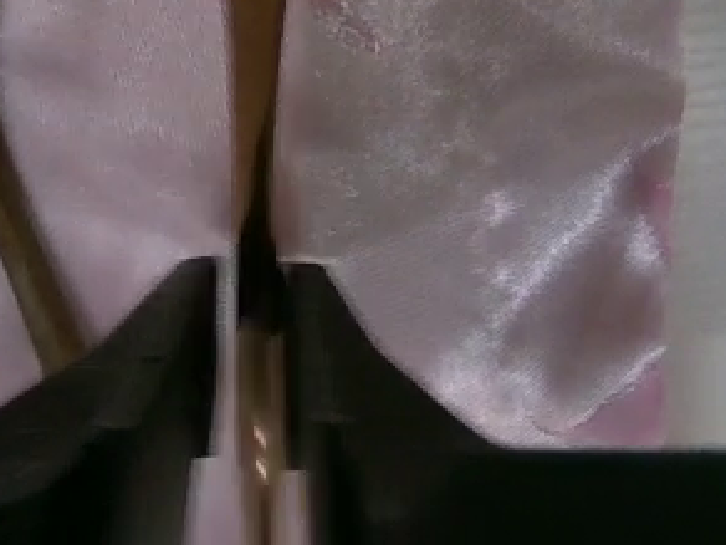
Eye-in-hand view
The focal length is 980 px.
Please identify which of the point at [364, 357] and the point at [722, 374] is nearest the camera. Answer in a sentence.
The point at [364, 357] is nearer the lens.
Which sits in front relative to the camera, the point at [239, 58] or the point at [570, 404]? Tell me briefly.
The point at [239, 58].
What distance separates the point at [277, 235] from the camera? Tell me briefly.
0.154 metres from the camera.
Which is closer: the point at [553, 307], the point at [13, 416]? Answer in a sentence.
The point at [13, 416] is in front.
